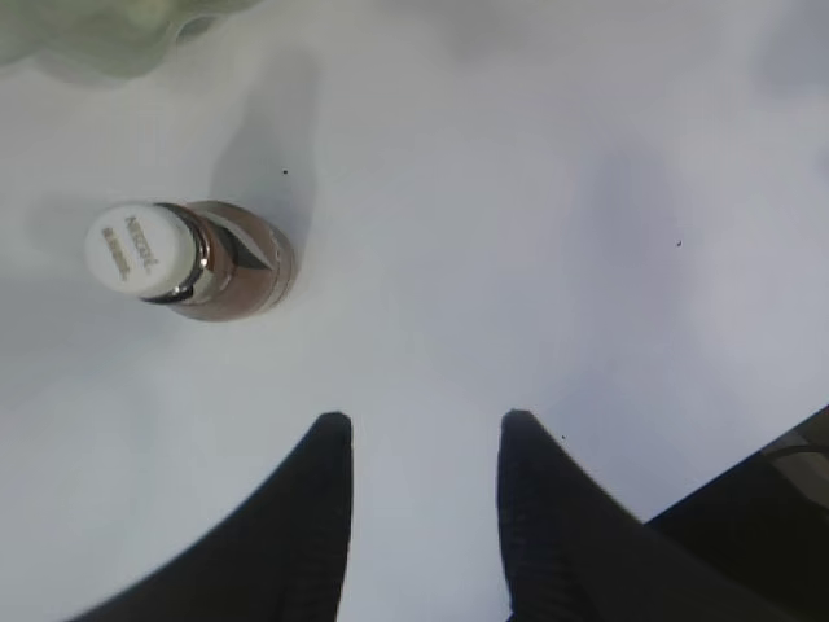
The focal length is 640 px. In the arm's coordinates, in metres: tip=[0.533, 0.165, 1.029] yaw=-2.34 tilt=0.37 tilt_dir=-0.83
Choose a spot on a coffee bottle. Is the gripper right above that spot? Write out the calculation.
Coffee bottle: at (214, 257)
Going straight down, the gripper lands at: (410, 344)
Offset right in the image ≈ -0.076 m
Offset up in the image ≈ 0.044 m
Image right, in the arm's axes = (cos(yaw), sin(yaw)) = (cos(-2.34), sin(-2.34)) = (-0.696, -0.718)
Image up, in the arm's axes = (-sin(yaw), cos(yaw)) = (0.718, -0.696)
Move = offset right * image right + offset up * image up = -0.076 * (-0.696, -0.718) + 0.044 * (0.718, -0.696) = (0.084, 0.024) m
Goal = tip + move = (0.533, 0.165) + (0.084, 0.024) = (0.617, 0.189) m
Length of the move = sqrt(0.084^2 + 0.024^2) = 0.087 m
Lined up (within 0.02 m)? 0.087 >= 0.02, so no
